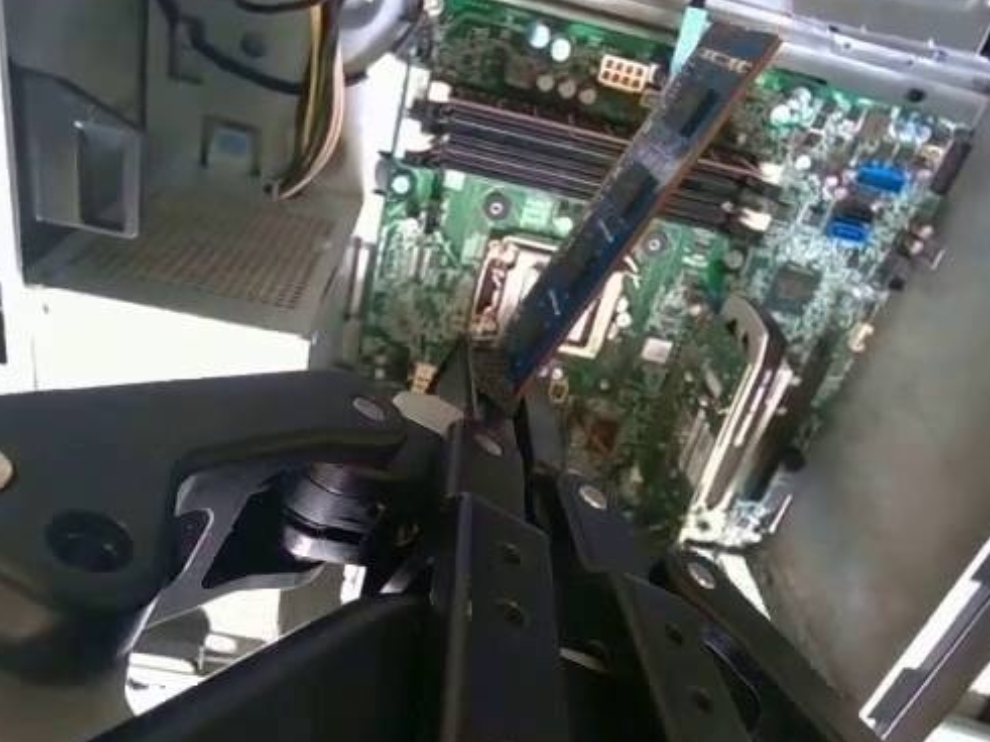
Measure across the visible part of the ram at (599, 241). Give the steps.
Physical size ≈ 6.9 cm
Opposite edges: (510, 370), (749, 28)
Size in pixels = sqrt((749 - 510)^2 + (370 - 28)^2) = 417 px
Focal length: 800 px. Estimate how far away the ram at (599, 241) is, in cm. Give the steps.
Distance from the camera = focal length * physical size / size in pixels = 800 * 6.9 / 417 = 13.2 cm
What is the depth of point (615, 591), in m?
0.09
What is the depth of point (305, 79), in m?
0.33
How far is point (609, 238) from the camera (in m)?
0.14
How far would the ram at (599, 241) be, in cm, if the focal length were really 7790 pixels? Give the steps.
Distance from the camera = focal length * physical size / size in pixels = 7790 * 6.9 / 417 = 128.9 cm
